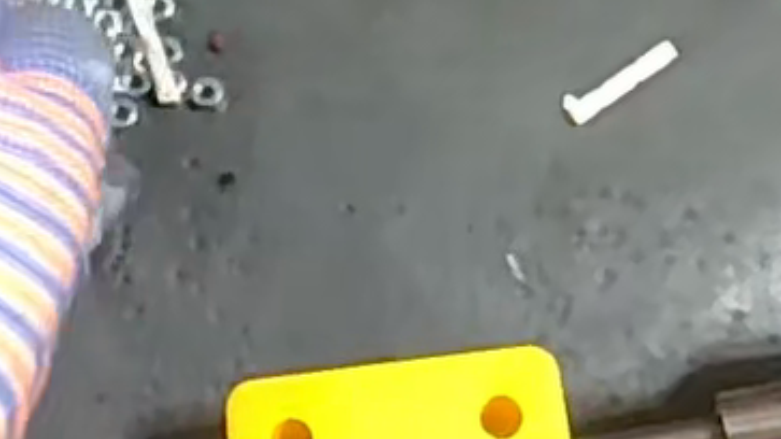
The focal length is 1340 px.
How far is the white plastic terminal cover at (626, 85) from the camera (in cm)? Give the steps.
Endpoints: (564, 116), (679, 52)
True size ≈ 2.9 cm
Size in pixels = √((679 − 564)² + (116 − 52)²) = 132 px
Distance from the camera = focal length × true size / size in pixels = 1340 × 2.9 / 132 = 29.4 cm
